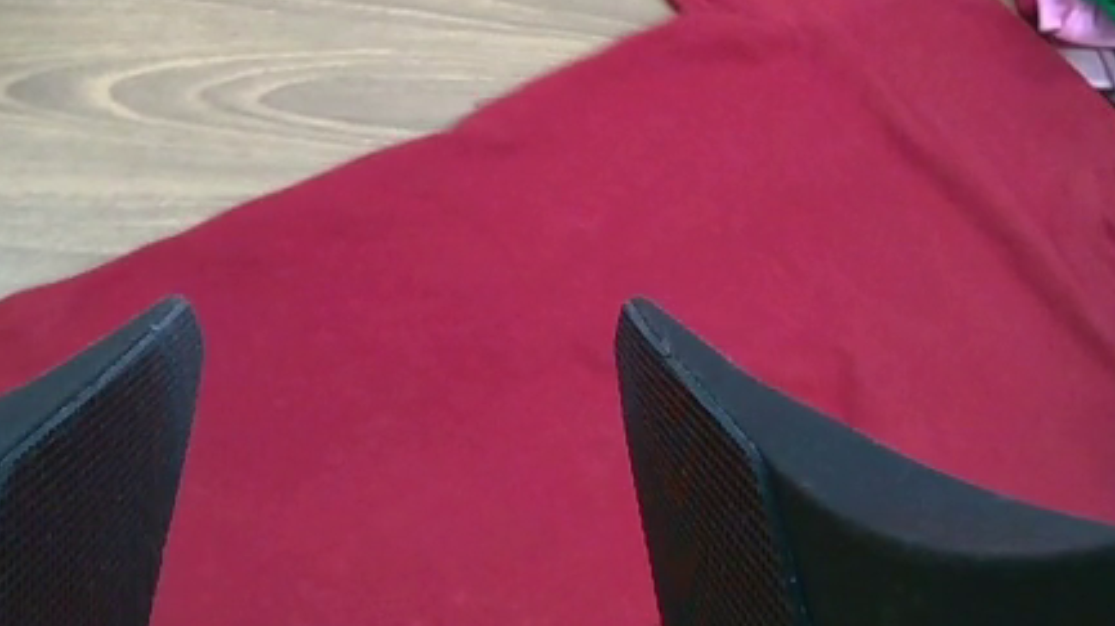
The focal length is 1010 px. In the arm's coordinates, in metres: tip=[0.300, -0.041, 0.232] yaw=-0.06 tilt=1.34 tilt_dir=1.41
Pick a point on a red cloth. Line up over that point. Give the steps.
Red cloth: at (773, 261)
Spot straight below the gripper: (165, 514)
Error right in the picture ≈ 0.266 m
Error up in the picture ≈ 0.128 m
Picture right, in the arm's axes = (cos(yaw), sin(yaw)) = (cos(-0.06), sin(-0.06)) = (0.998, -0.060)
Picture up, in the arm's axes = (-sin(yaw), cos(yaw)) = (0.060, 0.998)
Move = error right × picture right + error up × picture up = 0.266 × (0.998, -0.060) + 0.128 × (0.060, 0.998) = (0.273, 0.112) m
New position = tip + move = (0.300, -0.041) + (0.273, 0.112) = (0.573, 0.071) m
Length of the move = √(0.273² + 0.112²) = 0.295 m
Lined up already (within 0.02 m)? 0.295 ≥ 0.02, so no
